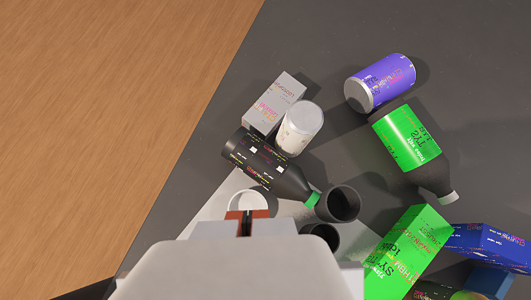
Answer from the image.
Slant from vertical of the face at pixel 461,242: 0°
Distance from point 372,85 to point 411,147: 12 centimetres
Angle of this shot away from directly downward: 17°
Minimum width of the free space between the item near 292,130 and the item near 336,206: 8 centimetres
